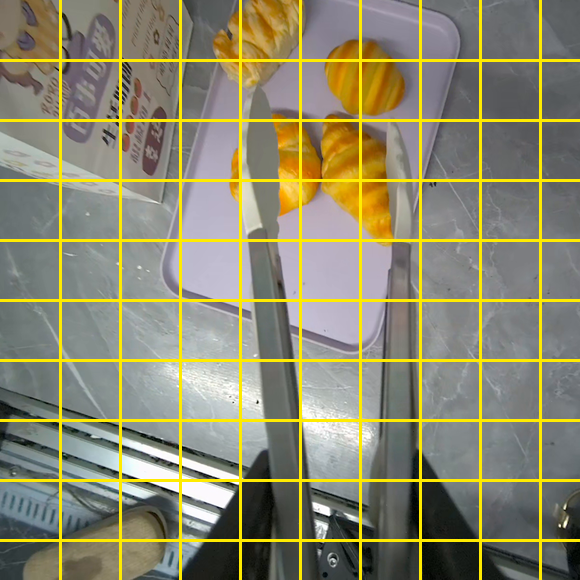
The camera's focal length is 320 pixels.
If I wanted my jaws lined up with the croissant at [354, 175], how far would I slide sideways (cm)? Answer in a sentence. Centering the tool tip on the croissant at [354, 175] calls for a sideways translation of 2.1 cm right.
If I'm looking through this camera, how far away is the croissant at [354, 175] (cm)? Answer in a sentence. The distance between the camera and the croissant at [354, 175] comes out to 33.8 cm.
